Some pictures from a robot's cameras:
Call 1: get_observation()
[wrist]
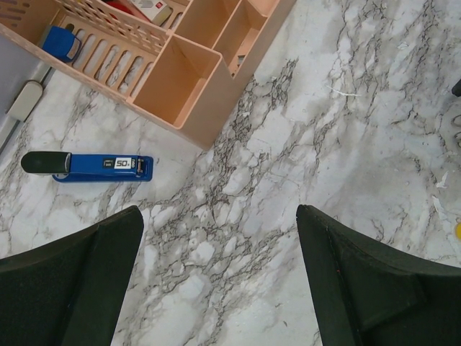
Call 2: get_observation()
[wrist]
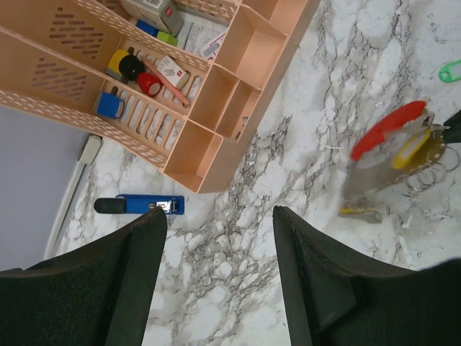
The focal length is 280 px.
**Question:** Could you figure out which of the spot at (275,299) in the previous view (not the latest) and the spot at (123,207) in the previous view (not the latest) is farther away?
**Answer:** spot at (123,207) in the previous view (not the latest)

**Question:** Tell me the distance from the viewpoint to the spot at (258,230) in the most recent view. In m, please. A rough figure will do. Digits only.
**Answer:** 0.43

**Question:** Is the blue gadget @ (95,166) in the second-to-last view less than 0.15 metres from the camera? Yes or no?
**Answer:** No.

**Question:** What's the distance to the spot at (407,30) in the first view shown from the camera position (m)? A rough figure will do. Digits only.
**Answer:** 0.32

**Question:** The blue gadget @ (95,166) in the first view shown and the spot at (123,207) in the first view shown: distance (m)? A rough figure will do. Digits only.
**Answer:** 0.07

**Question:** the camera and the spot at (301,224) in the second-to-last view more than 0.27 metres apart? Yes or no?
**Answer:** No.

